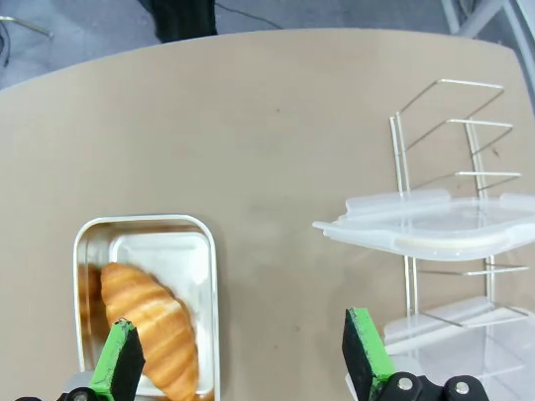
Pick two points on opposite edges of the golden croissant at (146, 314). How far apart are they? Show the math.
Physical size ≈ 14.1 cm
Opposite edges: (111, 263), (195, 387)
Apparent size = √((195 - 111)² + (387 - 263)²) = 150 px
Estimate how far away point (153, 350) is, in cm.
29.7
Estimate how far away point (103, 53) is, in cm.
125.7
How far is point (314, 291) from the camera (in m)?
0.329
